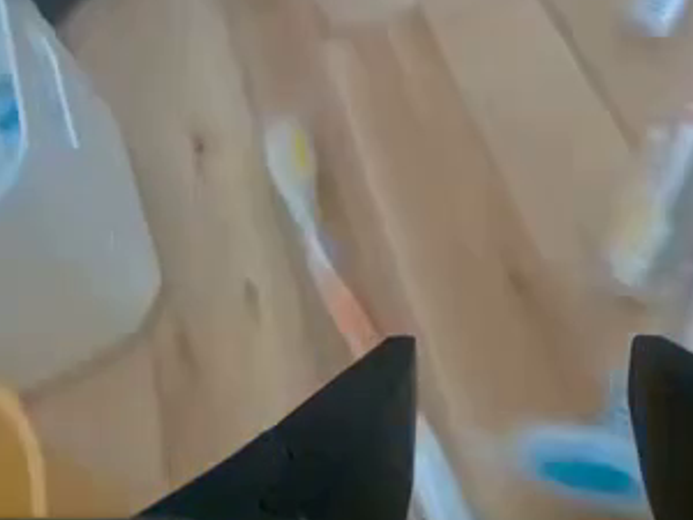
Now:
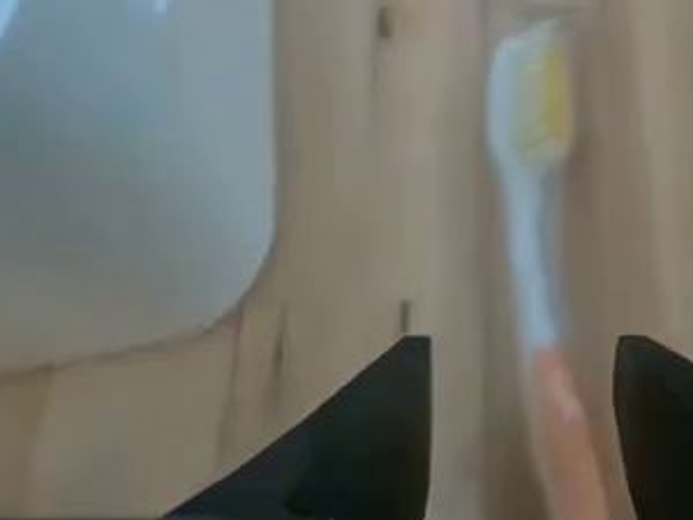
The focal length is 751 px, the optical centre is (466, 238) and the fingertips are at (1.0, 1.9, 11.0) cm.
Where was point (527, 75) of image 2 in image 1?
[286, 142]
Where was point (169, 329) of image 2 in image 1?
[108, 342]
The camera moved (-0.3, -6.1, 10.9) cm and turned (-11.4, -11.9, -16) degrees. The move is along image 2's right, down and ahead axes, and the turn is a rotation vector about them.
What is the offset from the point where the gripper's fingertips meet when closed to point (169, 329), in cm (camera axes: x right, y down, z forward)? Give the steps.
Match in image 1: (108, 342)
Lens distortion: small
With the camera's turn undone = (108, 342) rotated by (11.4, 11.9, 16) degrees = (289, 116)
Parallax in y = 116 − 329 = -213 px
Pixels from centre = 116 − 238 = -122 px
Depth = (focal length × move down − pixels from centre × move ahead) ÷ parallax = (751 × (-6.1) − (-122) × 10.9) ÷ (-213) = (-4581.1 − (-1329.8)) ÷ (-213) = -3251.3 ÷ (-213) = 15.3 cm
Right of the camera = (x − centre x) × depth ÷ focal length = (169 − 466) × 15.3 ÷ 751 = -6.1 cm
Down from the camera = (y − centre y) × depth ÷ focal length = (329 − 238) × 15.3 ÷ 751 = 1.9 cm
From the fingertips = (right, down, depth) − fingertips = (-6.1, 1.9, 15.3) − (1.0, 1.9, 11.0) = (-7.1, 0.0, 4.3) cm
Between the fingers? no
